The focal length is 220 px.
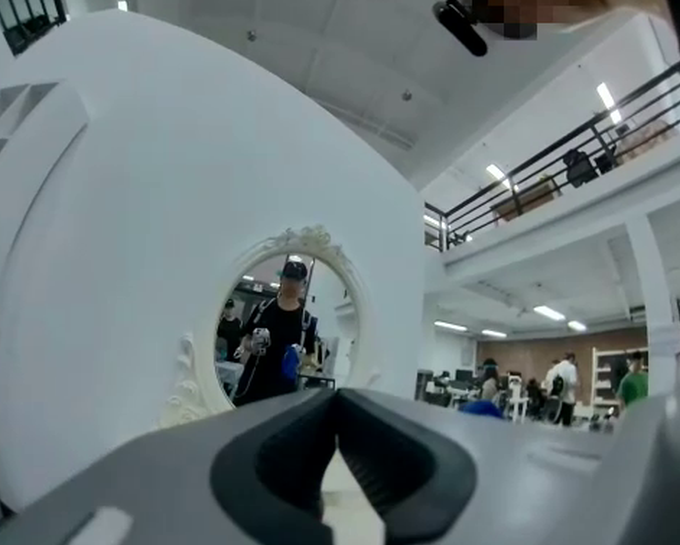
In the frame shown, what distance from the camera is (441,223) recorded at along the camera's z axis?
11.500 ft

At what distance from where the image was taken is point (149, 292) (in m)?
0.49

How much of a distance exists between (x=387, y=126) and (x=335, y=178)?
14.732 ft

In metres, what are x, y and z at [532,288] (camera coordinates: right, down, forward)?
(3.508, 0.264, 3.254)

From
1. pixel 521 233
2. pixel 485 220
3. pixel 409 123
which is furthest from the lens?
pixel 409 123

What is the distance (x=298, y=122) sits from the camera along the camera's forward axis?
894 millimetres

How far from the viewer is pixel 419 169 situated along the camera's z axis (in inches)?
179.55

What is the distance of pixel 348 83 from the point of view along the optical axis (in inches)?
137.43

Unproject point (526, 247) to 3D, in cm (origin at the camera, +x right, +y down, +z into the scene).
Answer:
(218.4, -30.1, 212.1)

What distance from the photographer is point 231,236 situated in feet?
2.08

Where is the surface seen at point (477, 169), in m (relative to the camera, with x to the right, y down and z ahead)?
(3.108, -2.332, 4.257)

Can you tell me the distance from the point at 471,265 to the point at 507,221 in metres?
0.80

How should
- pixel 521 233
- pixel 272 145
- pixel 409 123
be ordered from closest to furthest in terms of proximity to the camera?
pixel 272 145 < pixel 521 233 < pixel 409 123

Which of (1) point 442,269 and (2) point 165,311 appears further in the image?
(1) point 442,269

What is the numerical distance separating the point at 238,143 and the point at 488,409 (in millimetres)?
1008

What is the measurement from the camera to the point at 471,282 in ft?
9.69

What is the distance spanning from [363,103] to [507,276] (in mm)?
4190

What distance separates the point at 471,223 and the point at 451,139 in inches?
76.26

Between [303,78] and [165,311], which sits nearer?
[165,311]

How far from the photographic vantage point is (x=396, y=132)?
4306mm

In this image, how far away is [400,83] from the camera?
332.4 cm

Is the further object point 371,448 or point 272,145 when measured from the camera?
point 272,145

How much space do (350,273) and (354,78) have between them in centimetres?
458.3
